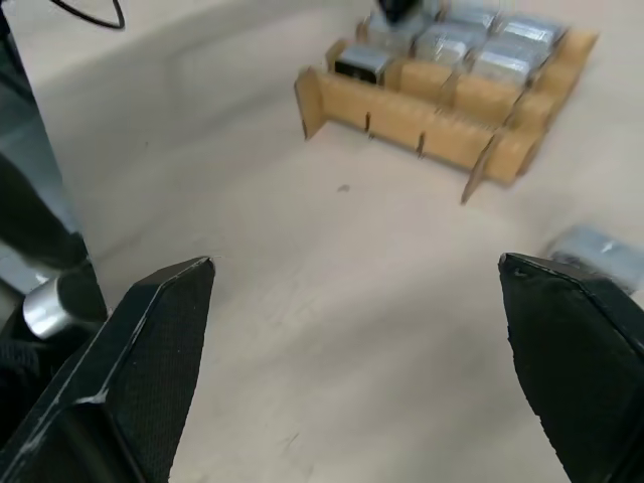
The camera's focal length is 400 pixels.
Input: Which is at less depth: pixel x=509, y=117 or pixel x=534, y=386?
Options: pixel x=534, y=386 | pixel x=509, y=117
Output: pixel x=534, y=386
Input: What's the length of the vector from pixel x=191, y=354 to pixel x=534, y=386?
Options: 1.6 cm | 3.4 cm | 0.8 cm | 7.2 cm
Output: 7.2 cm
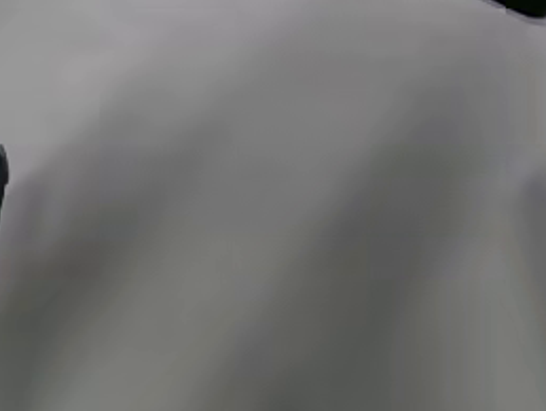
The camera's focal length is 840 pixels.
Input: What's the length of the vector from pixel x=466, y=174 to pixel x=174, y=227?
Options: 2.3 cm | 4.3 cm | 8.1 cm | 15.2 cm
Output: 4.3 cm
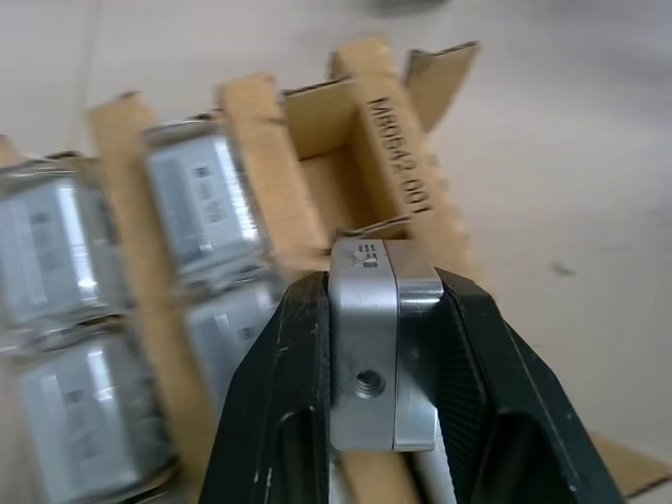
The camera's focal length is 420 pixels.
Input: What's the length of the vector from pixel x=33, y=227 to pixel x=329, y=303?
Options: 9.3 cm | 5.5 cm
Output: 9.3 cm
